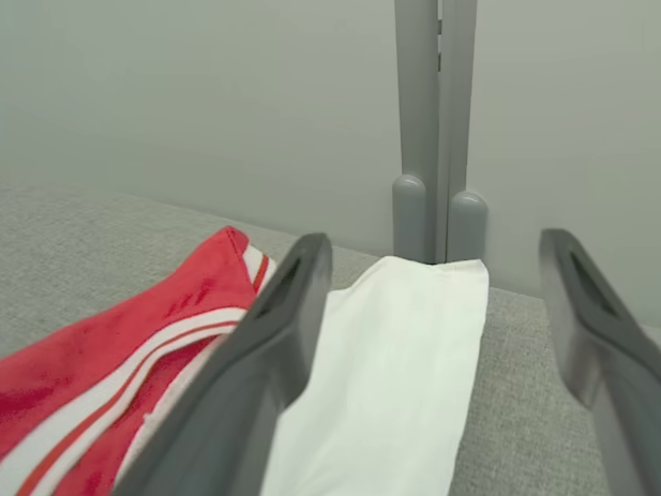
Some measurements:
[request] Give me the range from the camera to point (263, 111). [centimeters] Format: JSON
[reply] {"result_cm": 59.0}
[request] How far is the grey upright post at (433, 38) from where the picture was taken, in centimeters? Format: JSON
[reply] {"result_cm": 43.9}
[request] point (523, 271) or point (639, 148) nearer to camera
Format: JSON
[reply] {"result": "point (639, 148)"}
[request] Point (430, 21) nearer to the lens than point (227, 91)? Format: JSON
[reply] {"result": true}
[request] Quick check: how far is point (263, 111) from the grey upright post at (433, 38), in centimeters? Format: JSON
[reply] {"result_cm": 22.3}
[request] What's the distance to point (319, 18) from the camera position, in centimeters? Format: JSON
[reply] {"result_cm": 49.2}
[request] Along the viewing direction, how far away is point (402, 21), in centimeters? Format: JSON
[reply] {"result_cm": 44.9}
